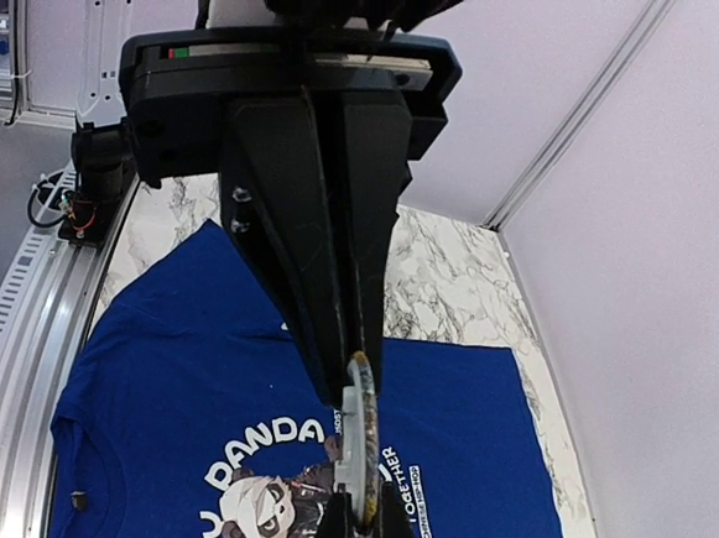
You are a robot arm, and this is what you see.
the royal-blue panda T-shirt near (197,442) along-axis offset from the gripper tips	0.23 m
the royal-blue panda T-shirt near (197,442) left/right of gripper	Left
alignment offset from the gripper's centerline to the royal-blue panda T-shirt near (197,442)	Left 0.15 m / down 0.22 m
